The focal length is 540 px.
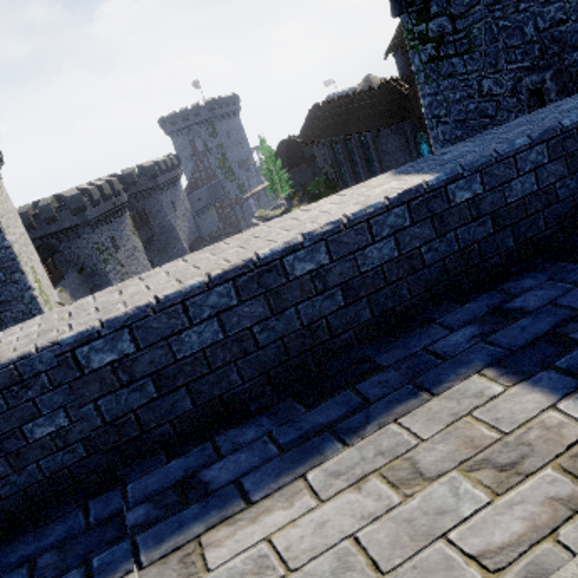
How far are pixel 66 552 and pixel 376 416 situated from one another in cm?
194

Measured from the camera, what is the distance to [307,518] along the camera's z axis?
2725 millimetres

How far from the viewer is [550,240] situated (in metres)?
4.83

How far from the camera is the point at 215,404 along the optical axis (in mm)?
3877

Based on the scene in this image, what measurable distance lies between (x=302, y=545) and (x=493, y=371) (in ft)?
5.29

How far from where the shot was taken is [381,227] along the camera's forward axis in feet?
13.6

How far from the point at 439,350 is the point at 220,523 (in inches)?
73.4

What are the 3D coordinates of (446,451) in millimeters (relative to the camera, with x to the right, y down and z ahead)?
(824, 845, 2855)

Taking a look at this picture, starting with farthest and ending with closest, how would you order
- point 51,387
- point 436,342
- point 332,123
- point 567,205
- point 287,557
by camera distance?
point 332,123, point 567,205, point 436,342, point 51,387, point 287,557

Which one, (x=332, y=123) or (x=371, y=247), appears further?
(x=332, y=123)

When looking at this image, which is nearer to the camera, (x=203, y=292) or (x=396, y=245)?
(x=203, y=292)

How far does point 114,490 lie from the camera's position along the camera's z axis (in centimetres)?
348

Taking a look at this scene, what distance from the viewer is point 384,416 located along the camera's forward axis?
3.28 m

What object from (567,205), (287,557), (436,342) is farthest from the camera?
(567,205)

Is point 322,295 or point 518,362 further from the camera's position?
point 322,295

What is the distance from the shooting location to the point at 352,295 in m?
4.15

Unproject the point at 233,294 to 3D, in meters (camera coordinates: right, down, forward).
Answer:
(-0.39, 0.03, 3.78)

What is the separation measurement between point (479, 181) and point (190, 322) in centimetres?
263

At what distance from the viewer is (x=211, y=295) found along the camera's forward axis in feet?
12.2

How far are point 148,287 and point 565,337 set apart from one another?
2.86 metres

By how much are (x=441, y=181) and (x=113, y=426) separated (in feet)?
10.0

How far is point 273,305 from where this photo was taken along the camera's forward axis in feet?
12.8

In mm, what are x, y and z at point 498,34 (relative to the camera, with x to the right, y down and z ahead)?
(4214, -5145, 10616)
